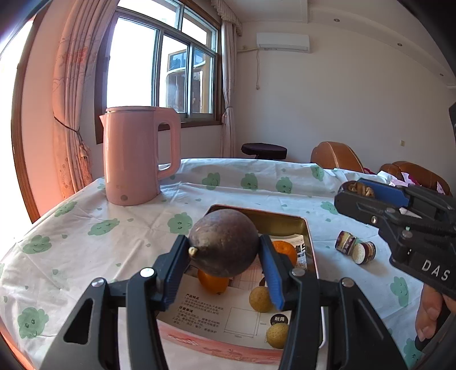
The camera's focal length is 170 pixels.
(1) If the image is read out row by row starting from the top, is the tall pink kettle reached after the round brown passion fruit near (x=224, y=239)? Answer in JSON.
Solution: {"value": "no"}
(2) Suppose a pointer is wrongly resting on the round brown passion fruit near (x=224, y=239) instead of the tall pink kettle. To fix it, should it slide right or left in the picture? Answer in JSON.
Solution: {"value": "left"}
(3) In this photo, which way should my eyes move to go from the round brown passion fruit near (x=224, y=239) to the tall pink kettle, left or right? Answer in JSON.
Solution: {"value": "left"}
(4) Would the lens need a shorter focus distance for the round brown passion fruit near (x=224, y=239) than for the tall pink kettle? Answer in JSON.
Solution: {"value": "yes"}
(5) If the tall pink kettle and the round brown passion fruit near (x=224, y=239) were slid sideways until both sat on one line of sight from the camera, which would be hidden behind the other, the tall pink kettle or the round brown passion fruit near (x=224, y=239)? Answer in JSON.
Solution: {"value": "the tall pink kettle"}
